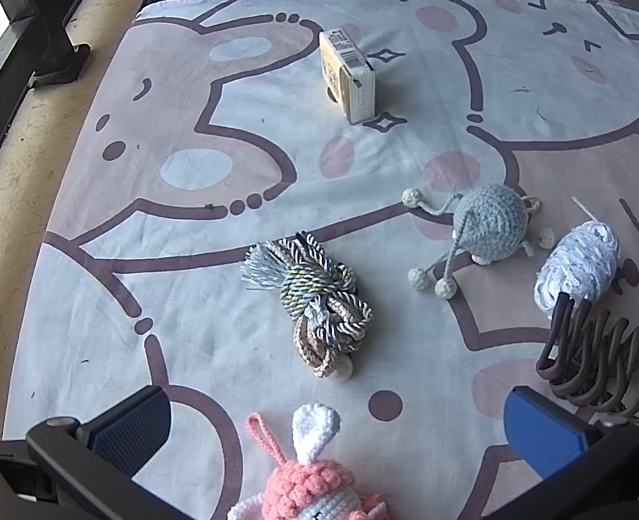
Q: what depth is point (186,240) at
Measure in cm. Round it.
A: 38 cm
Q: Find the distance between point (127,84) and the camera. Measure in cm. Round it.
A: 49 cm
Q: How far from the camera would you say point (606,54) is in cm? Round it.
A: 48 cm
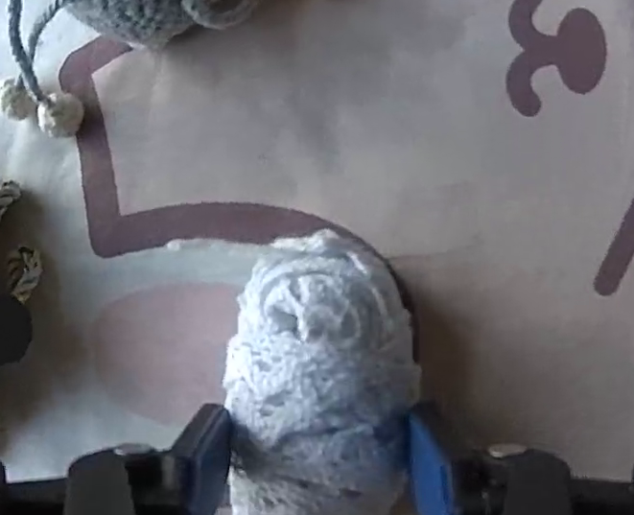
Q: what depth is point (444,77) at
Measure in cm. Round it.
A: 19 cm
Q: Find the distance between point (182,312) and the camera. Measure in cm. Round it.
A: 20 cm
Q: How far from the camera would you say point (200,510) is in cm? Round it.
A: 11 cm
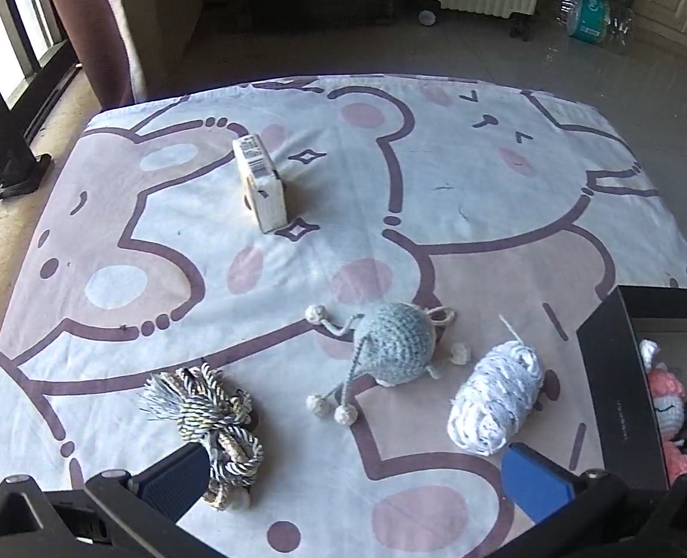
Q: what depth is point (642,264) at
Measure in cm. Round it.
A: 37 cm
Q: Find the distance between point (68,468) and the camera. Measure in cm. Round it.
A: 26 cm
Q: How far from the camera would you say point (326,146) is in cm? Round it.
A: 44 cm
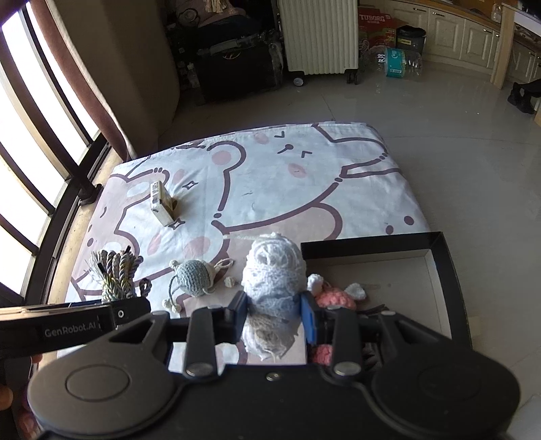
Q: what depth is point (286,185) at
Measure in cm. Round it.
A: 45 cm
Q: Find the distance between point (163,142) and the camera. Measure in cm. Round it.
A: 93 cm
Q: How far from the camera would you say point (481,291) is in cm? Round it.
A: 44 cm
